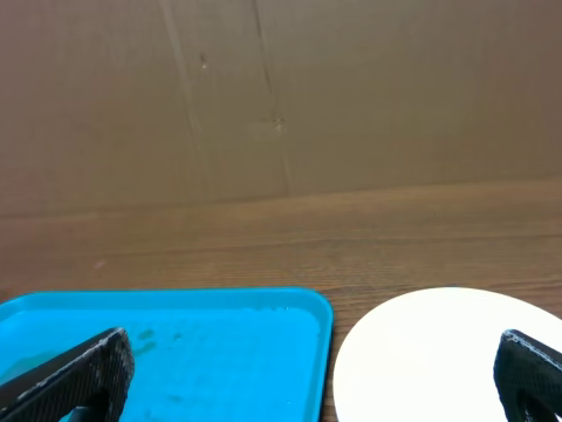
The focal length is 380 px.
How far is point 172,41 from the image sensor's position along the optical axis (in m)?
0.587

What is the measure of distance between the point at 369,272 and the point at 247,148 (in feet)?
1.042

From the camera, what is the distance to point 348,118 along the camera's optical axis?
1.872 feet

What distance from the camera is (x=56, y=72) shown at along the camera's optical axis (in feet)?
2.150

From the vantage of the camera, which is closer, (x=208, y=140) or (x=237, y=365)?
(x=237, y=365)

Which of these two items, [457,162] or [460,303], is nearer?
[460,303]

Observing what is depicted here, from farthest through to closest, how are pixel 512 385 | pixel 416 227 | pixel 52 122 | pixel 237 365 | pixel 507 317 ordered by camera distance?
pixel 52 122, pixel 416 227, pixel 237 365, pixel 507 317, pixel 512 385

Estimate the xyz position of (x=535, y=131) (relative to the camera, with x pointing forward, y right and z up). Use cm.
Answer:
(51.1, 36.4, 11.3)

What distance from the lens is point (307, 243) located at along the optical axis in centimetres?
49.4

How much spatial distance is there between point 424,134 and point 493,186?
126mm

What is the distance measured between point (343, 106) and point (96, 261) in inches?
16.79

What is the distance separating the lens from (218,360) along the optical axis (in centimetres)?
34.0

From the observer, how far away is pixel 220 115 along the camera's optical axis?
61.8 centimetres

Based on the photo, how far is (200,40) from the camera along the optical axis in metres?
0.577

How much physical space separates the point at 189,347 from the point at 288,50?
418mm

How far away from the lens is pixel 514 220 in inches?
17.27

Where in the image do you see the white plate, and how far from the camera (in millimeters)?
[444,351], 291 millimeters

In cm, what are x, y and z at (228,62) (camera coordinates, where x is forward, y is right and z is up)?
(58.0, -7.7, 22.4)
